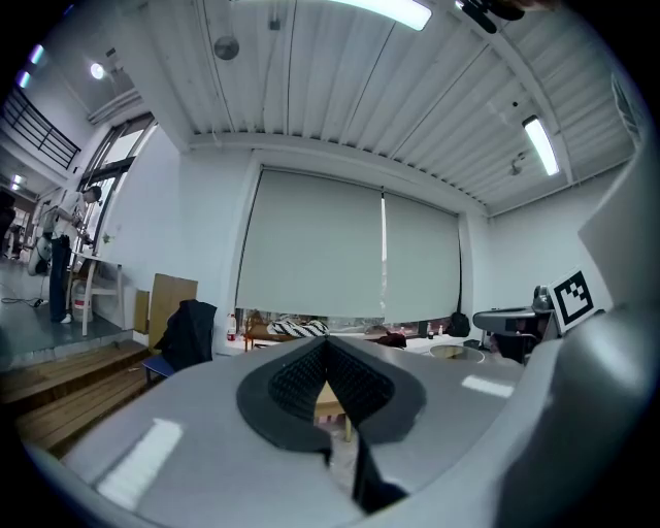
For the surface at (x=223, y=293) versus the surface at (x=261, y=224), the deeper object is the surface at (x=261, y=224).
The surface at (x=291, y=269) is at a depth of 1.71 metres.
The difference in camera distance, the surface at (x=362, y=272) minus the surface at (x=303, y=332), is 0.72 metres.
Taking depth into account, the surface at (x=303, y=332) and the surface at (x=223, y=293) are 0.89 metres apart.
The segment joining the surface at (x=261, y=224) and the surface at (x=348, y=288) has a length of 1.27 metres.
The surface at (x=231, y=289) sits 1.44 metres from the camera.
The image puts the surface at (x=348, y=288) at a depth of 1.81 metres.
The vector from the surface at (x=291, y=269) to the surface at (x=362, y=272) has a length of 0.85 metres.
